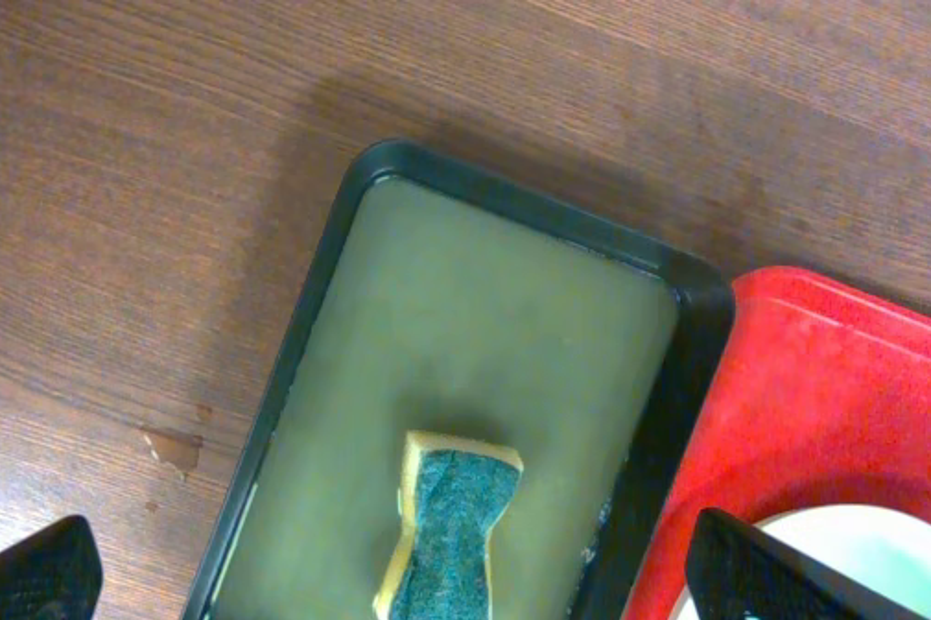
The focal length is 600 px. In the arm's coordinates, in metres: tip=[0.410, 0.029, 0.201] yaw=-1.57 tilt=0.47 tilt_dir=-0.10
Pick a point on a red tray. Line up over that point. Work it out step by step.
Red tray: pixel (845, 414)
Going straight down, the gripper lands at: (376, 403)
Gap right in the picture: about 0.252 m
Gap up in the picture: about -0.005 m
Picture right, in the arm's axes = (cos(yaw), sin(yaw)) = (cos(-1.57), sin(-1.57)) = (0.001, -1.000)
Picture up, in the arm's axes = (-sin(yaw), cos(yaw)) = (1.000, 0.001)
Move = gap right * picture right + gap up * picture up = 0.252 * (0.001, -1.000) + (-0.005) * (1.000, 0.001) = (-0.005, -0.252) m
Target = tip + move = (0.410, 0.029) + (-0.005, -0.252) = (0.405, -0.223) m
Length of the move = sqrt((-0.005)^2 + (-0.252)^2) = 0.252 m
Already lined up (within 0.02 m)? 0.252 >= 0.02, so no
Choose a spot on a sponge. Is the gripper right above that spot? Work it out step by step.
Sponge: pixel (459, 473)
Going straight down, the gripper lands at: (376, 403)
Gap right in the picture: about 0.039 m
Gap up in the picture: about -0.029 m
Picture right, in the arm's axes = (cos(yaw), sin(yaw)) = (cos(-1.57), sin(-1.57)) = (0.001, -1.000)
Picture up, in the arm's axes = (-sin(yaw), cos(yaw)) = (1.000, 0.001)
Move = gap right * picture right + gap up * picture up = 0.039 * (0.001, -1.000) + (-0.029) * (1.000, 0.001) = (-0.029, -0.039) m
Target = tip + move = (0.410, 0.029) + (-0.029, -0.039) = (0.381, -0.010) m
Length of the move = sqrt((-0.029)^2 + (-0.039)^2) = 0.049 m
Lined up (within 0.02 m)? 0.049 >= 0.02, so no
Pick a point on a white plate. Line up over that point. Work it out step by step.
White plate: pixel (869, 541)
Going straight down, the gripper lands at: (376, 403)
Gap right in the picture: about 0.264 m
Gap up in the picture: about -0.072 m
Picture right, in the arm's axes = (cos(yaw), sin(yaw)) = (cos(-1.57), sin(-1.57)) = (0.001, -1.000)
Picture up, in the arm's axes = (-sin(yaw), cos(yaw)) = (1.000, 0.001)
Move = gap right * picture right + gap up * picture up = 0.264 * (0.001, -1.000) + (-0.072) * (1.000, 0.001) = (-0.072, -0.264) m
Target = tip + move = (0.410, 0.029) + (-0.072, -0.264) = (0.338, -0.235) m
Length of the move = sqrt((-0.072)^2 + (-0.264)^2) = 0.274 m
Already lined up (within 0.02 m)? 0.274 >= 0.02, so no
